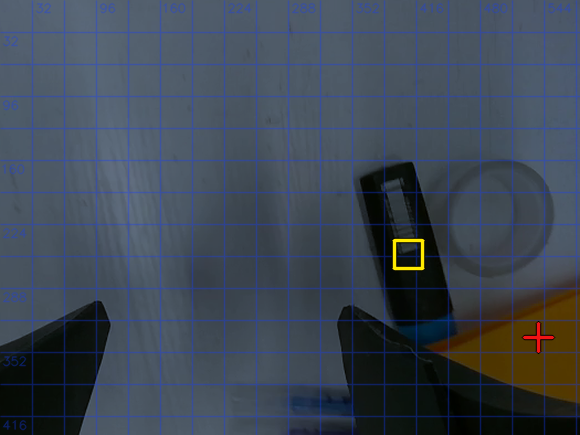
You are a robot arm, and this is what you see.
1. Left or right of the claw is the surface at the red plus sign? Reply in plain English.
Pretty sure it's right.
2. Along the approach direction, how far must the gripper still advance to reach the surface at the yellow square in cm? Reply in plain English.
About 4.6 centimetres.
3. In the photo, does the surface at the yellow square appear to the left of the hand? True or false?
False
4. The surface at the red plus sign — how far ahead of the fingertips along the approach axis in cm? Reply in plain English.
2.1 centimetres ahead.
